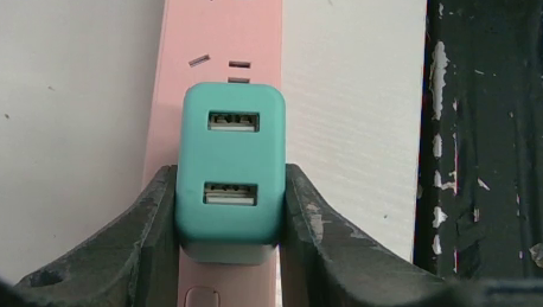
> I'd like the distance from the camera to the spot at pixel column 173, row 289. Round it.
Approx. 11 centimeters.
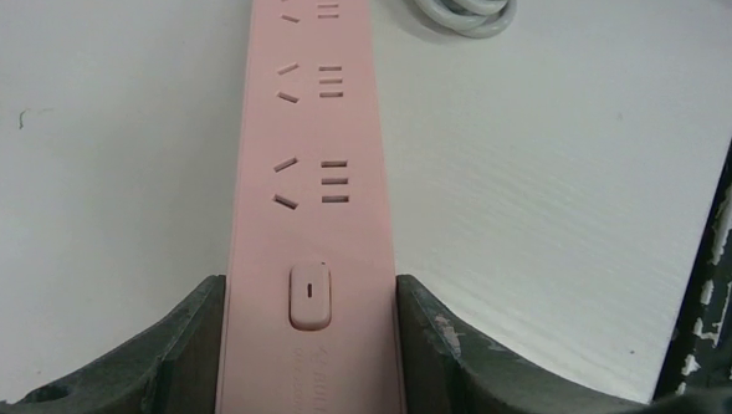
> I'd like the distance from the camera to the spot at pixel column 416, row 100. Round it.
Approx. 27 centimeters.
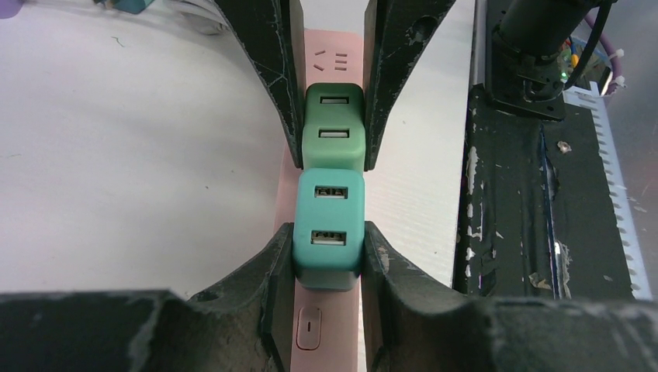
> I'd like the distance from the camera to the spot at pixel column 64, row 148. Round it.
Approx. 23 centimeters.
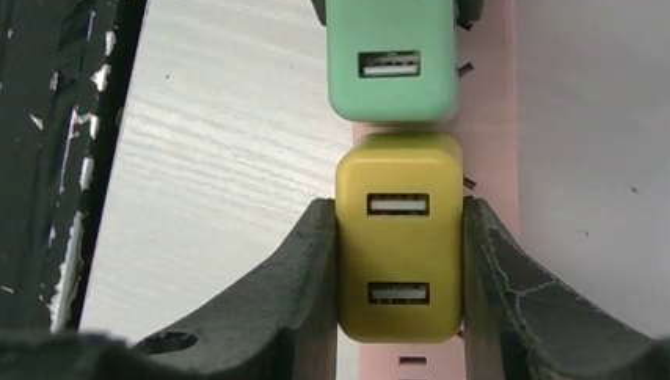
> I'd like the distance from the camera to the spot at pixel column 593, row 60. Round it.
Approx. 20 centimeters.
